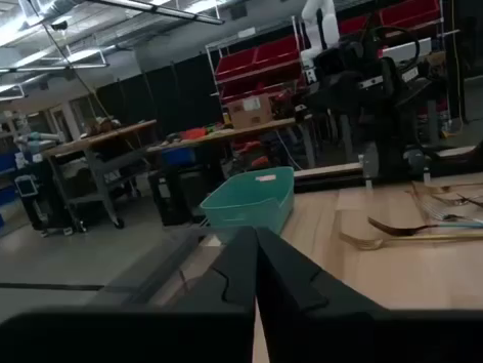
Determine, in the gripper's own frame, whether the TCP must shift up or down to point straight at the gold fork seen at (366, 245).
down

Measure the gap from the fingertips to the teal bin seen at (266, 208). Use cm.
41.5cm

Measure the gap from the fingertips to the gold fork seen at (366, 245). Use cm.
42.4cm

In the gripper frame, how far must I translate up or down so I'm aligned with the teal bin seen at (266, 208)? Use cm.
down: 15.4cm

